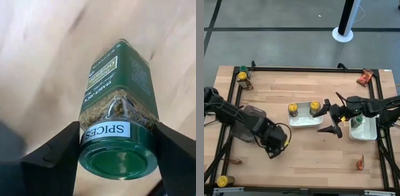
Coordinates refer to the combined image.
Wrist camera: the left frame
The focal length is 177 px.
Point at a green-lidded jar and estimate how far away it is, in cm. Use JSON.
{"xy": [116, 103], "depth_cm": 10.2}
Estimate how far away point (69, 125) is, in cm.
9.8
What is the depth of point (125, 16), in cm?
17.6
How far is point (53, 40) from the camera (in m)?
0.174
